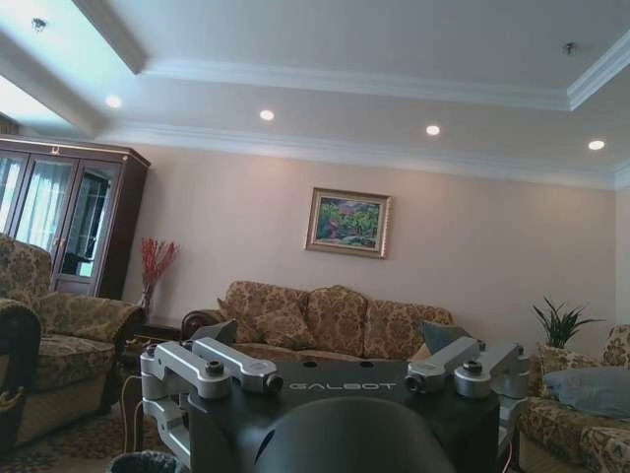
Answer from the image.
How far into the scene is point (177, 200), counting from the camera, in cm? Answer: 406.5 centimeters
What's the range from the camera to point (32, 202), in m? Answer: 3.765 meters
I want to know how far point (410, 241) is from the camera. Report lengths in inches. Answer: 150.5 inches
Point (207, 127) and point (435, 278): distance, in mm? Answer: 2824 millimeters
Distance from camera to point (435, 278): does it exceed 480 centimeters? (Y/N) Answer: N
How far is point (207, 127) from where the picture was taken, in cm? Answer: 411.9 centimeters
